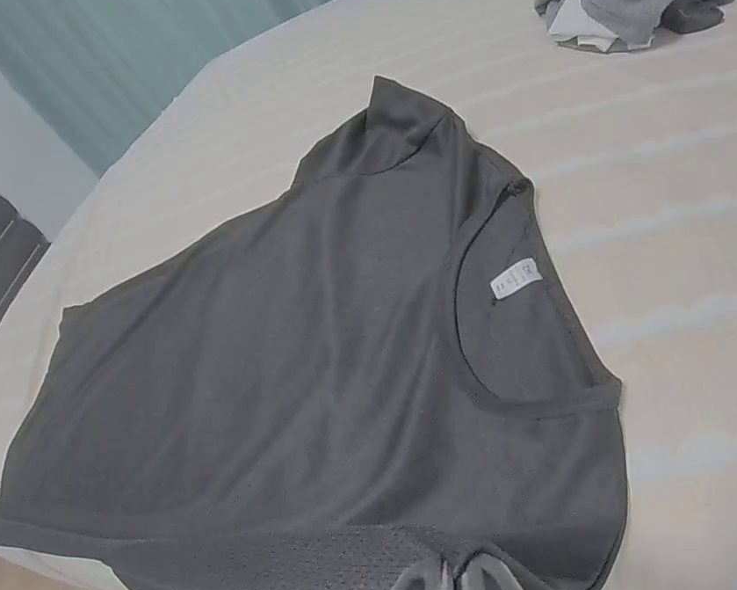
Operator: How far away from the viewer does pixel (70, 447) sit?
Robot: Roughly 0.398 metres
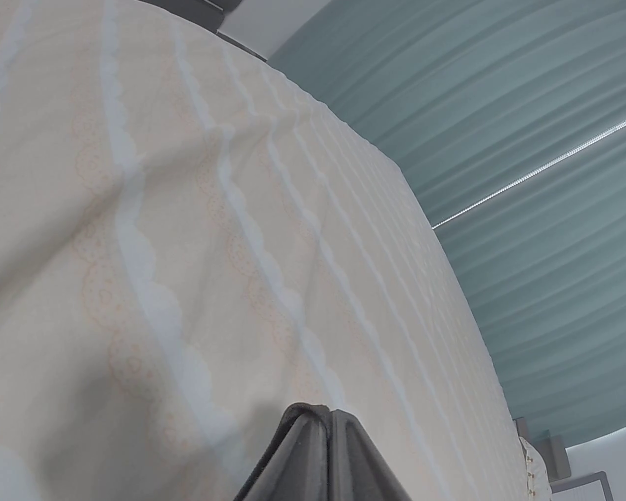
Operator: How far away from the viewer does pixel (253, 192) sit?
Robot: Roughly 0.185 metres
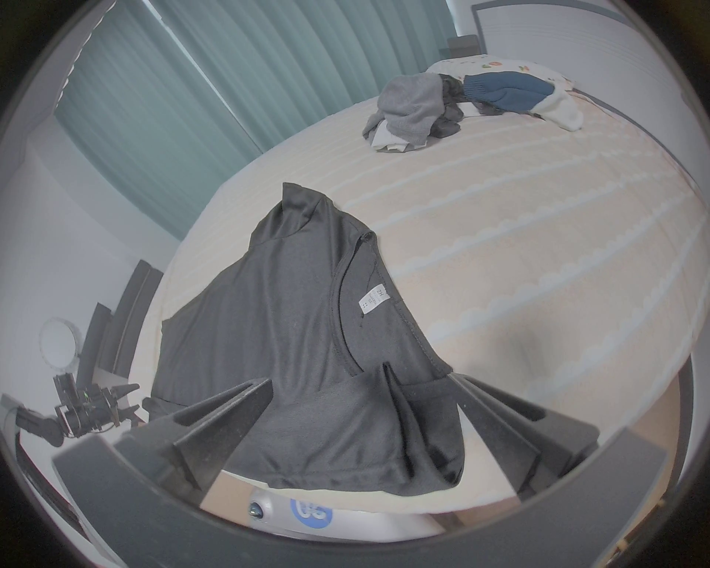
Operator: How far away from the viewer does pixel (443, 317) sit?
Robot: Roughly 0.161 metres
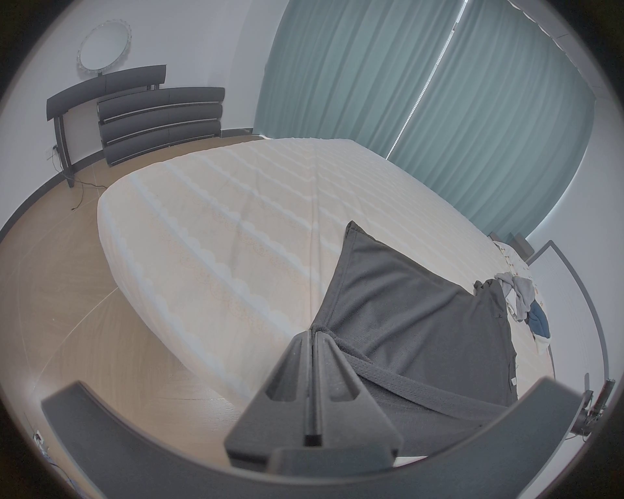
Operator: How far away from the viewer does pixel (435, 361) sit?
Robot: Roughly 0.164 metres
